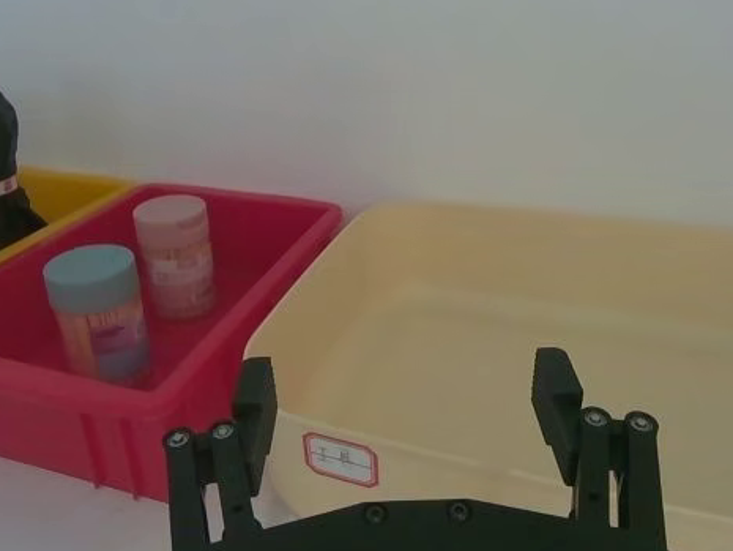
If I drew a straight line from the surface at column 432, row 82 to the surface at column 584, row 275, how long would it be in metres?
I get 0.174 metres.

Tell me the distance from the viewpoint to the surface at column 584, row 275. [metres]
Around 0.441 metres.

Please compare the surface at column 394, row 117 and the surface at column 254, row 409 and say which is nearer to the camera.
Looks like the surface at column 254, row 409.

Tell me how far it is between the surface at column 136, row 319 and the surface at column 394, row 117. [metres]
The distance is about 0.222 metres.

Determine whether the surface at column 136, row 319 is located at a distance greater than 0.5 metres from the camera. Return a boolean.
false

